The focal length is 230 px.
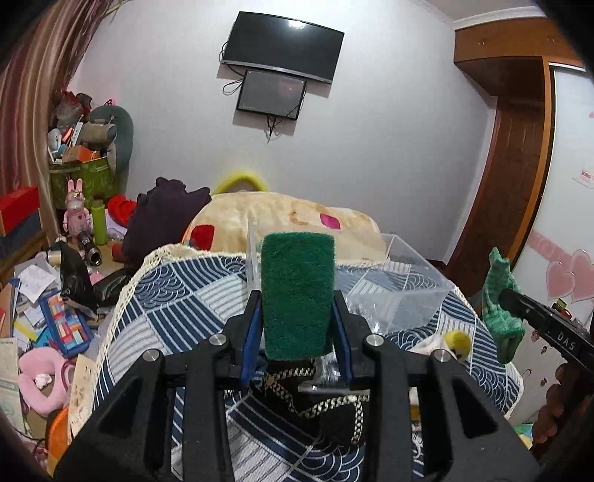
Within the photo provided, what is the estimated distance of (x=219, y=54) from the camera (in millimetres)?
1068

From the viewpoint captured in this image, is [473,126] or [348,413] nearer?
[348,413]

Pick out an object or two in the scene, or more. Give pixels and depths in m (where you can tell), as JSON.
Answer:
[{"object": "blue patterned bedspread", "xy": [186, 297], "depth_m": 0.259}, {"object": "gold chain", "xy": [327, 403]}, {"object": "beige blanket", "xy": [290, 219], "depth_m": 0.760}, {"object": "green scouring sponge", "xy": [296, 293], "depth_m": 0.100}, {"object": "clear plastic box", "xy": [401, 293]}, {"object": "yellow pompom", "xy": [459, 341], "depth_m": 0.202}]

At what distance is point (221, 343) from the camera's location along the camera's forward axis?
0.235 ft

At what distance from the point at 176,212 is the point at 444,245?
2.449 m

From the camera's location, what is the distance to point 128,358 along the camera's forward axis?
0.517ft

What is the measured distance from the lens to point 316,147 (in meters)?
1.481

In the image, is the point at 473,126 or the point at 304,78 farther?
the point at 473,126

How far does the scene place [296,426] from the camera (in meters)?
0.144

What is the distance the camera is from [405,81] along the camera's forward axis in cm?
130.1

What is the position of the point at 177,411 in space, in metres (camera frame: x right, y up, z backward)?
(-0.090, -0.129, -0.117)

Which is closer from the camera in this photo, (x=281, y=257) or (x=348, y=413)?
(x=281, y=257)

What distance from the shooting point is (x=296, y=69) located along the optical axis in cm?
115.1

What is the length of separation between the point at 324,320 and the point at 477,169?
2.590 meters

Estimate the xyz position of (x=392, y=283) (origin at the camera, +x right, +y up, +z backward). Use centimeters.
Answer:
(16.7, -7.6, -37.0)

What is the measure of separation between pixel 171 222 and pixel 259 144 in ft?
3.251

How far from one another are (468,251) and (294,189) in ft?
6.005

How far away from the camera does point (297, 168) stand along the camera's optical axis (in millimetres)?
1532
